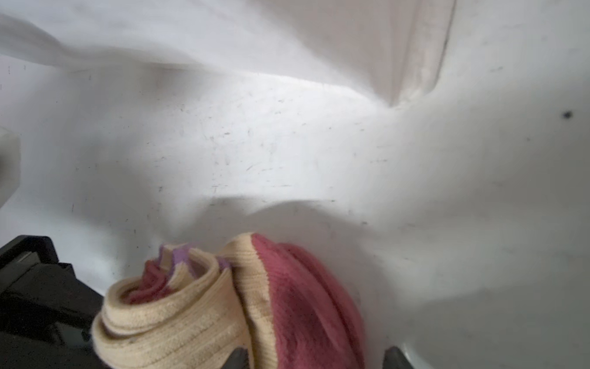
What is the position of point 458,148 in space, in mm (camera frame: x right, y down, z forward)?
(51, -10, 88)

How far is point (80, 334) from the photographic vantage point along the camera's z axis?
0.433ft

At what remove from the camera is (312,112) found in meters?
0.116

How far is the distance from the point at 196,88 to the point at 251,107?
0.139 ft

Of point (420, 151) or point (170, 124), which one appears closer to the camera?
point (420, 151)

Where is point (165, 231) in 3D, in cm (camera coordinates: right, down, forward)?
(-7.5, 2.6, 17.7)

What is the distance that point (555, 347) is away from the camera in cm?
7.5

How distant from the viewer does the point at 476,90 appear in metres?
0.086

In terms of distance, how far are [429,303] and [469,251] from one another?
22 millimetres

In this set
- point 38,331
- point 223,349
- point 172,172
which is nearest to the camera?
point 223,349

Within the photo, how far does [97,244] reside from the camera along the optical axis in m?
0.233

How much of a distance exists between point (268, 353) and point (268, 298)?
2.0 centimetres

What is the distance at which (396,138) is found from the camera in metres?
0.099

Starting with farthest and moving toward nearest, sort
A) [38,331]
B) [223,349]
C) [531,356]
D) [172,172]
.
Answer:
[172,172]
[38,331]
[223,349]
[531,356]

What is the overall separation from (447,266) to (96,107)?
259 mm

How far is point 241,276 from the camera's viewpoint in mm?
124

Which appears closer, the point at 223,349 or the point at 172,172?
the point at 223,349

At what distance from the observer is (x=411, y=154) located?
0.316ft

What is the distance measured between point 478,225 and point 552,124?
1.26 inches

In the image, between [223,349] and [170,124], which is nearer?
[223,349]

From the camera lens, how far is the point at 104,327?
118 millimetres

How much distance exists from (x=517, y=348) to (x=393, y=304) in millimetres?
37

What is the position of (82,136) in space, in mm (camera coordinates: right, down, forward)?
(-171, -36, 253)
